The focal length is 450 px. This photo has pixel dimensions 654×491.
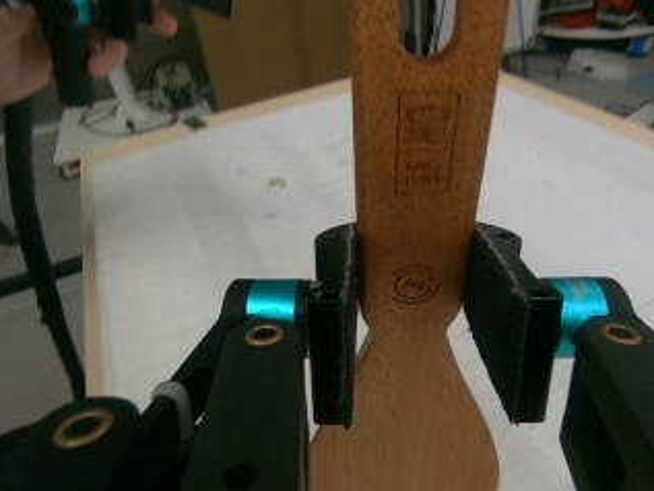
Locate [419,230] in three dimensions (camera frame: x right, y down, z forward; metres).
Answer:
(0.019, -0.003, 0.089)

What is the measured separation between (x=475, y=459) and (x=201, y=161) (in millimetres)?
463

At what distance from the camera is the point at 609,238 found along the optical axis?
32.2 centimetres

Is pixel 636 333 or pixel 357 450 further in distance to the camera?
pixel 357 450

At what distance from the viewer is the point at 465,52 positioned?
7.4 cm

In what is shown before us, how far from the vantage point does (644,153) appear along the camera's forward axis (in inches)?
15.99

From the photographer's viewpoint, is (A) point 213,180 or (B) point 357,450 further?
(A) point 213,180

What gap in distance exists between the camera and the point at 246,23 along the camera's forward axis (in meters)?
1.77

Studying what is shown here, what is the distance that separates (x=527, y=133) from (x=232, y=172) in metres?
0.32

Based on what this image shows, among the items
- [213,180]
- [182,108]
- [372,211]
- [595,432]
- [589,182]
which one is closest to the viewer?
[595,432]

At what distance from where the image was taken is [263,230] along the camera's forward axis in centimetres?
39.2

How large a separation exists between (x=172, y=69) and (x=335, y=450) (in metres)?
2.49

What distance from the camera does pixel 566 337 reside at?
7.0cm

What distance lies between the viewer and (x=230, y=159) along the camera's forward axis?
508 millimetres

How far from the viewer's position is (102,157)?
0.56 m

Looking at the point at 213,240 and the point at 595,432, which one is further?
the point at 213,240

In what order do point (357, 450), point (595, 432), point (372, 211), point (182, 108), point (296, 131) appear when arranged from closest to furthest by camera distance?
point (595, 432), point (372, 211), point (357, 450), point (296, 131), point (182, 108)

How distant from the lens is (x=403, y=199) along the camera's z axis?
8.7 centimetres

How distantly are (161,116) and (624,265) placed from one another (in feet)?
6.89

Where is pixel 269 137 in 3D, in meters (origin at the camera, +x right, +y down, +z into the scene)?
(-0.067, -0.129, 0.540)

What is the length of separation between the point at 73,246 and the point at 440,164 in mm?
1812

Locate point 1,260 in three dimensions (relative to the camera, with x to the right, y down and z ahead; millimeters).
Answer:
(-1111, 53, 1634)

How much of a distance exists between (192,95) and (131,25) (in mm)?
2085
